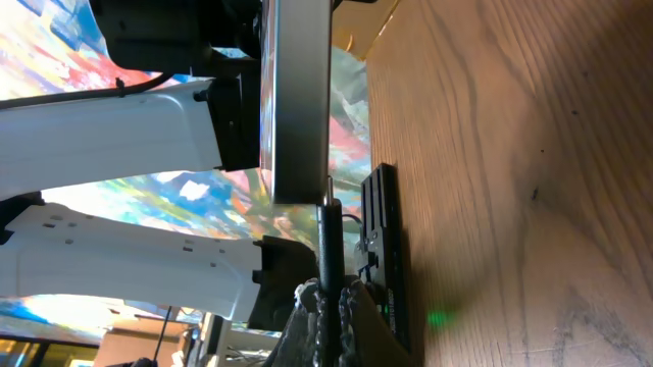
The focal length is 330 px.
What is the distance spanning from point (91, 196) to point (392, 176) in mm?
1368

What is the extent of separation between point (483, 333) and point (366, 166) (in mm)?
819

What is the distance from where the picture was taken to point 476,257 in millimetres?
295

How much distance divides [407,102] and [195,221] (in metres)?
1.192

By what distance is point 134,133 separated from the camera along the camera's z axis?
214mm

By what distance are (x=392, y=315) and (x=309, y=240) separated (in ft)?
3.742

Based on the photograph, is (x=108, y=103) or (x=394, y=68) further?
(x=394, y=68)

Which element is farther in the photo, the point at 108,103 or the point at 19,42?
the point at 19,42

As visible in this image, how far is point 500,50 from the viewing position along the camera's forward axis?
0.341 metres

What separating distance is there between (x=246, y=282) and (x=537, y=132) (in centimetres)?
27.9

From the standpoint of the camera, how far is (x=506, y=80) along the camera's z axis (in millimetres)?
321

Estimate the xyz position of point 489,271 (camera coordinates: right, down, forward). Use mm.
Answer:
(140, 76, 279)

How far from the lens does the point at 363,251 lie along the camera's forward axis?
1.384 ft

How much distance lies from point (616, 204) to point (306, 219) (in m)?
1.195

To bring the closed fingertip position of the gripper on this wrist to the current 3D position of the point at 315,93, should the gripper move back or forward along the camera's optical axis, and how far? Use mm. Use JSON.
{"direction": "back", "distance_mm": 48}

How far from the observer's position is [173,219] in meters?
1.426

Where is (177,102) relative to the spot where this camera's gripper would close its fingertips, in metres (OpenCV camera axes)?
(-0.094, -0.086, 0.117)

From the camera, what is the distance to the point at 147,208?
137.9cm

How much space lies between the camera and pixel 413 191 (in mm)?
415

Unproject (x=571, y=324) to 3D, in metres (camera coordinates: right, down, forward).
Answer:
(0.159, 0.091, 0.209)

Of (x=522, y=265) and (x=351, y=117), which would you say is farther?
(x=351, y=117)

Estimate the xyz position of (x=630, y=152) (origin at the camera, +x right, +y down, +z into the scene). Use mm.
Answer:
(193, -19, 206)

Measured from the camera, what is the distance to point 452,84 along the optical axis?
402mm

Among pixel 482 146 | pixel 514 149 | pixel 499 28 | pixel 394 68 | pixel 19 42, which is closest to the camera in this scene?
pixel 514 149

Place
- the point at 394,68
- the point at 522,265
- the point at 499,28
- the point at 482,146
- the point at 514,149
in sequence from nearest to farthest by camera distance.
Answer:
1. the point at 522,265
2. the point at 514,149
3. the point at 482,146
4. the point at 499,28
5. the point at 394,68

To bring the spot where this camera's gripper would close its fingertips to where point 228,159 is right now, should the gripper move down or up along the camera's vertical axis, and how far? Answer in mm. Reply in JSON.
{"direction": "up", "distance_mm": 50}

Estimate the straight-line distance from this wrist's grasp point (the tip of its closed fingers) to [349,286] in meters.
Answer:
0.010
